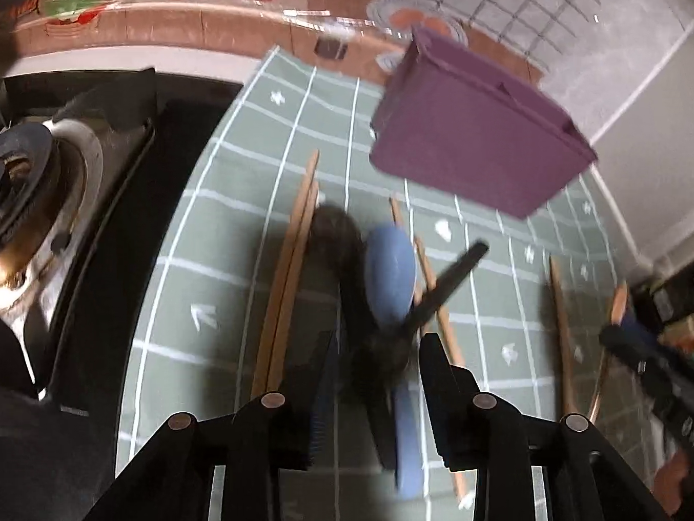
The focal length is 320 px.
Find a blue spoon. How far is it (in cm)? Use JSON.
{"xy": [390, 278], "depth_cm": 18.1}
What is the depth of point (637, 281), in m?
0.319
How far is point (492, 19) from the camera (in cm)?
25.4
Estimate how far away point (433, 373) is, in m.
0.093
